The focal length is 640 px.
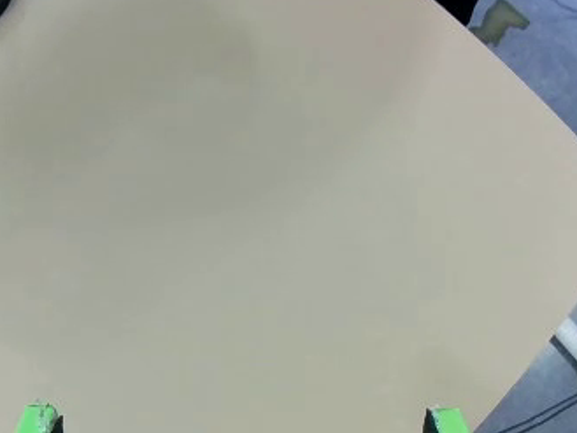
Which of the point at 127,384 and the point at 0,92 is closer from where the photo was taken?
the point at 127,384

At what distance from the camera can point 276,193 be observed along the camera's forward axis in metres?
0.546

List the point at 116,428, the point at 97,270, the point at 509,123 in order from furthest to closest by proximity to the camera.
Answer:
the point at 509,123 → the point at 97,270 → the point at 116,428

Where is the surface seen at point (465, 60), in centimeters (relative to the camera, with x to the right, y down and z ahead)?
(17.7, -15.5, 60.1)

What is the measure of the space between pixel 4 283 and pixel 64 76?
0.652ft

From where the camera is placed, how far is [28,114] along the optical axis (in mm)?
541

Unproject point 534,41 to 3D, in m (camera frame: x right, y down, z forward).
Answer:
(0.715, -0.510, 1.699)

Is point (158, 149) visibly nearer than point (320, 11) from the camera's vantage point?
Yes

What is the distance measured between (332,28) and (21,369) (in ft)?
1.379

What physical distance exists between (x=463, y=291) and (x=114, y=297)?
0.301m

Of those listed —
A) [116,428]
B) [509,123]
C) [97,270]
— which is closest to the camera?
[116,428]

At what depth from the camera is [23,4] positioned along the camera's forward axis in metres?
0.570

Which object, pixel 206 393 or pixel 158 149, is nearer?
pixel 206 393

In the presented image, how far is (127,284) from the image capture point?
51.2cm

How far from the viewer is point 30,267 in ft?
1.662

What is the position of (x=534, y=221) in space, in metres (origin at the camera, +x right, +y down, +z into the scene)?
(0.231, 0.002, 0.566)

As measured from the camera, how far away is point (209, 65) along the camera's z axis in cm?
57.0

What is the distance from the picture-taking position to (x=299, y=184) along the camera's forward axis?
55.0 cm

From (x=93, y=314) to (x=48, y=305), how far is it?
0.041m

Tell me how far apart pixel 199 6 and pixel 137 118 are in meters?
0.131

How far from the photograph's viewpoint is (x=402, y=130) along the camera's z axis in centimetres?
57.4

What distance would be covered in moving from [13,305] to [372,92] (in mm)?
374

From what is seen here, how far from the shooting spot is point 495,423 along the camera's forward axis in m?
1.414
